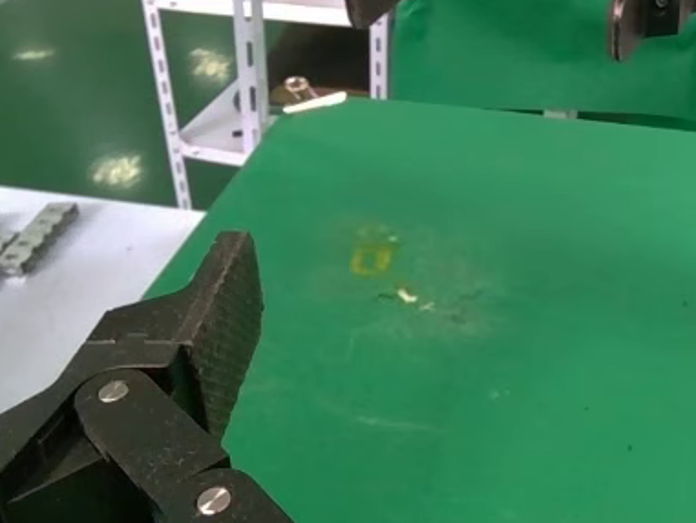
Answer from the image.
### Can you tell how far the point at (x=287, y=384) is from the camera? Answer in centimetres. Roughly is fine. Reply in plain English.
Roughly 55cm.

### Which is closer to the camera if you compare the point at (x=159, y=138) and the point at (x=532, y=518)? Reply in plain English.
Pretty sure it's the point at (x=532, y=518).

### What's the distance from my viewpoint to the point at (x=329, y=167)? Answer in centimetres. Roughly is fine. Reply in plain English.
About 76cm.

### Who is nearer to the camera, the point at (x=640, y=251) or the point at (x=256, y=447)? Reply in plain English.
Pretty sure it's the point at (x=256, y=447).

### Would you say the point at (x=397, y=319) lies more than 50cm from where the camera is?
Yes

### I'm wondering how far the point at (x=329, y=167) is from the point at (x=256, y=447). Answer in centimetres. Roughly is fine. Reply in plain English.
They're about 32cm apart.

